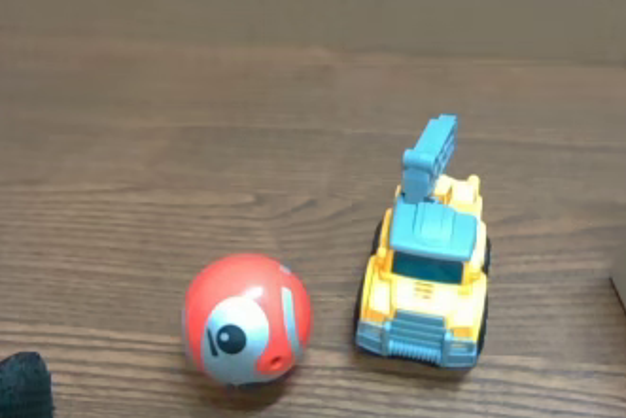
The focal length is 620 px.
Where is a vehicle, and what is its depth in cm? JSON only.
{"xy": [420, 305], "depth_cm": 27.5}
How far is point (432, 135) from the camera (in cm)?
32.4
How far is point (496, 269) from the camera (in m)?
0.358
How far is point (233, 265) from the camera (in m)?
0.272
